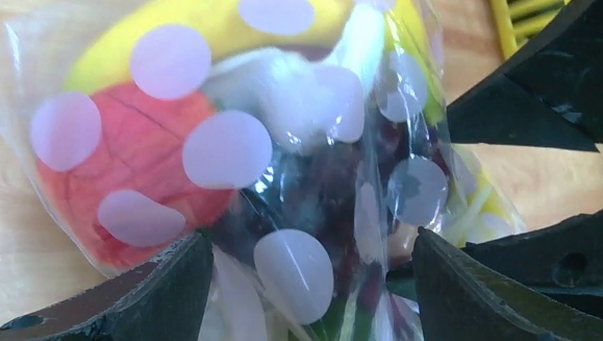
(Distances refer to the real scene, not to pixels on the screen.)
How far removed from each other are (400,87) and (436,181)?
4.0cm

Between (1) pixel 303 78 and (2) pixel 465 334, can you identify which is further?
(1) pixel 303 78

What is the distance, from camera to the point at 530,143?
0.195 metres

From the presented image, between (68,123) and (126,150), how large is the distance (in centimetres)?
2.1

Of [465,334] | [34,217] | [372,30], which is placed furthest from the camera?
[34,217]

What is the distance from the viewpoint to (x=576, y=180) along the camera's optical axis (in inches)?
14.87

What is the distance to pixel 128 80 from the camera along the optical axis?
0.141 m

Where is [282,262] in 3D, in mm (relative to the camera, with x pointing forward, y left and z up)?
(137, 6, -28)

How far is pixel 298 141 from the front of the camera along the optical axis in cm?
13.9

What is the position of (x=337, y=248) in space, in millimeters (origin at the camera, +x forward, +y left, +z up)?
(145, -12, -25)

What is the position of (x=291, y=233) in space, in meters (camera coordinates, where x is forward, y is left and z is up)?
(0.137, 0.003, -0.019)

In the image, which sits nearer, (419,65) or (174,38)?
(174,38)

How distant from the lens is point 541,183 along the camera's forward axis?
1.160 ft

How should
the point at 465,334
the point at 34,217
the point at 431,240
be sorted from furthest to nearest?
the point at 34,217 → the point at 431,240 → the point at 465,334

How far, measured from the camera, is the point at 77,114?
0.142m

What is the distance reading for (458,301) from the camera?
0.331 ft

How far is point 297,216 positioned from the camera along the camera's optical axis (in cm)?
13.9

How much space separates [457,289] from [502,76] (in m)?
0.107

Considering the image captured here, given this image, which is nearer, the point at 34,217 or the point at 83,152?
the point at 83,152

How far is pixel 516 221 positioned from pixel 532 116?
53mm

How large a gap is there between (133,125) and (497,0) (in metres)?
0.295

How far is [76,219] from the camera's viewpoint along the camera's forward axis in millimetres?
141
